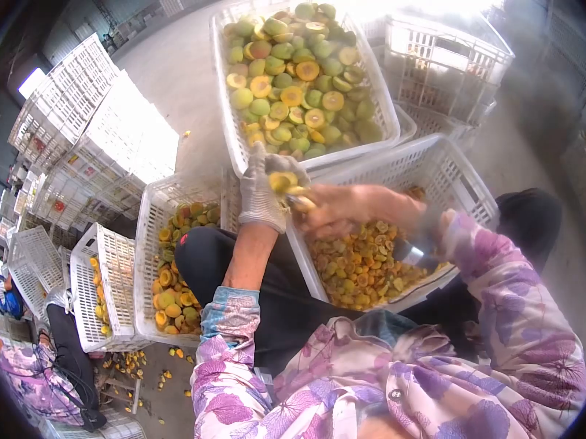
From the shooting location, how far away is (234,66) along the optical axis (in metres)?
0.449

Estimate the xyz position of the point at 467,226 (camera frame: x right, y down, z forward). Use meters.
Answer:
(0.241, 0.013, 0.244)

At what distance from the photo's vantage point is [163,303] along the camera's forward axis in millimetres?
589

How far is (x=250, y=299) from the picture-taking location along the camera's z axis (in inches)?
12.07

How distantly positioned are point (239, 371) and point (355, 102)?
1.822 feet

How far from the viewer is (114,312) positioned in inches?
21.73

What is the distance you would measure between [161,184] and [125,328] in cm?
53.9

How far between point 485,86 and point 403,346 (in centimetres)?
61.0

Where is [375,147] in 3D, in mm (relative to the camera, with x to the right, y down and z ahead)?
(165, -144, 414)

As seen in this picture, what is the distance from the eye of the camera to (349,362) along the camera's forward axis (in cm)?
28.2

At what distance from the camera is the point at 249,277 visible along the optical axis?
31.1cm

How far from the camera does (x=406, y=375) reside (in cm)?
17.2

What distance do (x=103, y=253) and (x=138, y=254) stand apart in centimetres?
25.0

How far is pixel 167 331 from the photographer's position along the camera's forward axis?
1.863 ft

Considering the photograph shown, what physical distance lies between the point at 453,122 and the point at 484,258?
49.5 centimetres

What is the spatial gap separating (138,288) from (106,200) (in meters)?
0.626

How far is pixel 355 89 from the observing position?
0.439 m

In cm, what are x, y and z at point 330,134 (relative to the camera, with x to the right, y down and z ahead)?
(8.7, -19.8, 49.6)
